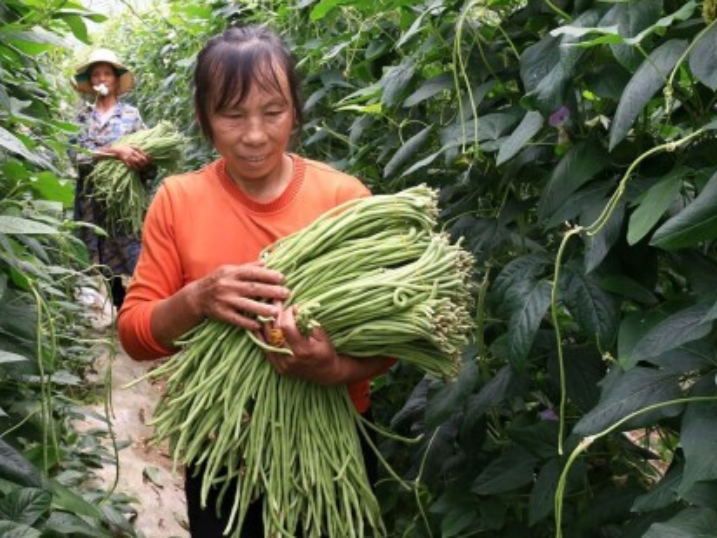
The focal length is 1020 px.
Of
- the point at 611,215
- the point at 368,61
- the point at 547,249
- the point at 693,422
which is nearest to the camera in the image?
the point at 693,422

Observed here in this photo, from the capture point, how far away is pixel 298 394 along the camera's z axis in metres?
1.42

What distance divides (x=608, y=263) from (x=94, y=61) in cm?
368

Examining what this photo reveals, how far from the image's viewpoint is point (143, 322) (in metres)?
1.52

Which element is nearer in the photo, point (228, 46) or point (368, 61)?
point (228, 46)

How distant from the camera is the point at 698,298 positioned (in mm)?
1277

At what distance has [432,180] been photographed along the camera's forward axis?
2.14 meters

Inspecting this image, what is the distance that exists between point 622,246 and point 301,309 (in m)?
0.43

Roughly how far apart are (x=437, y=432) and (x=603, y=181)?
2.43 feet

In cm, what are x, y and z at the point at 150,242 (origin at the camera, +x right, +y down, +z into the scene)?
(-33, -4, 158)

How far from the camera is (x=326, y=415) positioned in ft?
4.78

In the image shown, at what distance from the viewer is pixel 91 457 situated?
9.02 feet

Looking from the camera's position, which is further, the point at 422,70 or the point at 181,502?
the point at 181,502

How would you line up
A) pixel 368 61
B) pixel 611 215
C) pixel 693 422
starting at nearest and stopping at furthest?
pixel 693 422 < pixel 611 215 < pixel 368 61

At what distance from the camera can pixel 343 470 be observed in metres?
1.40

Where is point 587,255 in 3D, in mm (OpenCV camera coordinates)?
(293, -18, 1331)

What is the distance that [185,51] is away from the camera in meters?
5.89

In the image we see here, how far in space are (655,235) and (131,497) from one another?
1965 millimetres

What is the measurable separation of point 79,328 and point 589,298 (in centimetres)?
291

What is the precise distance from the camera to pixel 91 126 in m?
4.38

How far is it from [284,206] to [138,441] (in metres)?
2.22

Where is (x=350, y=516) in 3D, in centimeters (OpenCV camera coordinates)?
(-1, 34, 142)

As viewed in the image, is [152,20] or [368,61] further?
[152,20]
